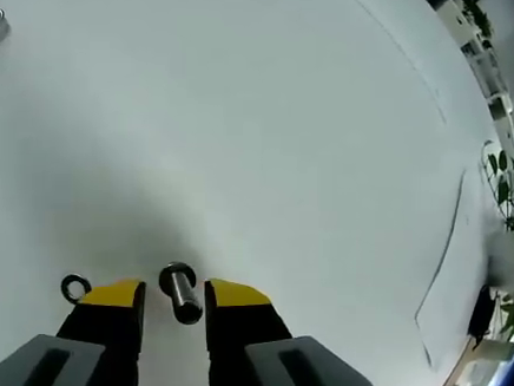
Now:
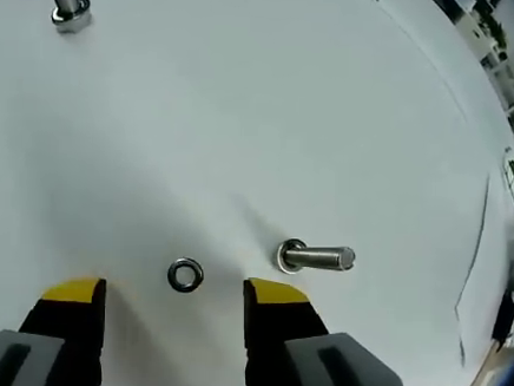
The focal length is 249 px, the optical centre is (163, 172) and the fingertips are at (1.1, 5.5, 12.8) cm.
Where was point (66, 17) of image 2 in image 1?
out of view
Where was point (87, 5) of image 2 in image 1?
[2, 17]
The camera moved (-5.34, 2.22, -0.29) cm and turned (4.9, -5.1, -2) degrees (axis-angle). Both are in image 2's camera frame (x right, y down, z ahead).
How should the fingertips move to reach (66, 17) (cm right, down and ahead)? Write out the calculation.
Same point in image 1: out of view, so can't triangulate
Estimated depth ≈ 17.2 cm
Right of the camera ≈ -8.3 cm
Down from the camera ≈ -13.4 cm
From the fingertips = (right, down, depth) − fingertips = (-8.3, -13.4, 17.2) − (1.1, 5.5, 12.8) = (-9.4, -18.9, 4.4) cm
Between the fingers? no
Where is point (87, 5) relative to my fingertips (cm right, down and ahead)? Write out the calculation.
Same point in image 1: (2, 17)
Lens distortion: too large to triangulate
Estimated depth ≈ 17.4 cm
Right of the camera ≈ -6.6 cm
Down from the camera ≈ -14.6 cm
From the fingertips = (right, down, depth) − fingertips = (-6.6, -14.6, 17.4) − (1.1, 5.5, 12.8) = (-7.7, -20.1, 4.6) cm
Between the fingers? no
